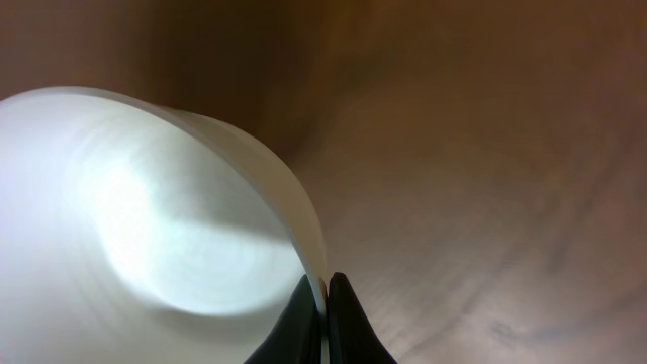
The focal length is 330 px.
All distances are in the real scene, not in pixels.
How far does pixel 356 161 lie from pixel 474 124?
0.239ft

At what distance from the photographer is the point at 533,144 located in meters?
0.19

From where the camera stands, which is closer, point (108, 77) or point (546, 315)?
point (546, 315)

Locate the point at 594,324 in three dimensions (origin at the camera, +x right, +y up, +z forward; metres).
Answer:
(0.167, -0.087, 0.198)

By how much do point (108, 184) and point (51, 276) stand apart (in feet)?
0.14

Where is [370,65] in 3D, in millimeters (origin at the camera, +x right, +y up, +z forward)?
(30, 70, 198)

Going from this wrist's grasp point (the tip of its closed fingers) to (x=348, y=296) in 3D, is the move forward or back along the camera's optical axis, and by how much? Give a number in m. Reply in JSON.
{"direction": "back", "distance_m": 0.018}

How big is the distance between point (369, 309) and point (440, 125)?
12.8 cm

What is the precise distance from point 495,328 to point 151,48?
0.29m

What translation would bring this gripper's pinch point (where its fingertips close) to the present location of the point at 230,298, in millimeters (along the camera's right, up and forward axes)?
(-38, -15, 44)

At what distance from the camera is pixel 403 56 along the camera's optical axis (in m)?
0.19

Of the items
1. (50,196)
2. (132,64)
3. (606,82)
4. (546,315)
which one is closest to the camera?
(50,196)

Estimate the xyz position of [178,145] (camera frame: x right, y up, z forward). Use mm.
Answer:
(-55, 14, 127)

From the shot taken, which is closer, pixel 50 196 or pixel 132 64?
pixel 50 196

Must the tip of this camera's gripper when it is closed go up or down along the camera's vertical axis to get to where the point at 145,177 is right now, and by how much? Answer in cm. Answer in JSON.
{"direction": "up", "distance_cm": 3.6}

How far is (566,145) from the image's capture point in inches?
7.34

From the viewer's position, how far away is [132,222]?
0.446ft

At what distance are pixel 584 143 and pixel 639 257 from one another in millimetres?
74

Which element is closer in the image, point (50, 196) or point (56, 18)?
point (50, 196)

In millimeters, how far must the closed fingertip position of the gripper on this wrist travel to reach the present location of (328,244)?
124

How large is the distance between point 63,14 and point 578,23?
0.33 metres

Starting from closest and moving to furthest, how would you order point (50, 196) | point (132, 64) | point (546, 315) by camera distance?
point (50, 196) → point (546, 315) → point (132, 64)

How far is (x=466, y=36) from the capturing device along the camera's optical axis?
18.7cm

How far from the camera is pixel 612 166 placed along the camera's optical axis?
18.4 cm

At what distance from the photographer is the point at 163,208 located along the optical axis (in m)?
0.13

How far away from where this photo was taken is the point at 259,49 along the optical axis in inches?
8.16

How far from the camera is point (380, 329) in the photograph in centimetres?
22.1
